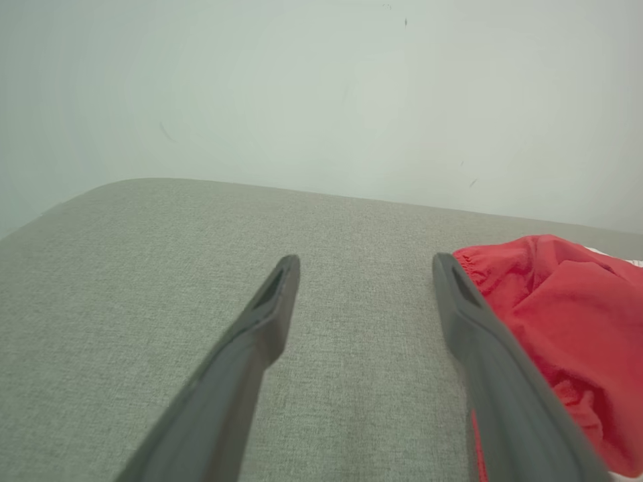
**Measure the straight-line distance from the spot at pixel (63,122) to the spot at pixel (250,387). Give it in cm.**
around 78.9cm

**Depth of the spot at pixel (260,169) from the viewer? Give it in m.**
around 0.664m

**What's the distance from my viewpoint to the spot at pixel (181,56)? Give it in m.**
around 0.588m

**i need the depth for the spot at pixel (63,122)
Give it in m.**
around 0.660m

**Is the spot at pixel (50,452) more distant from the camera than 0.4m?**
no

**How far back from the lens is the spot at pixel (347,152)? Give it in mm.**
around 631mm

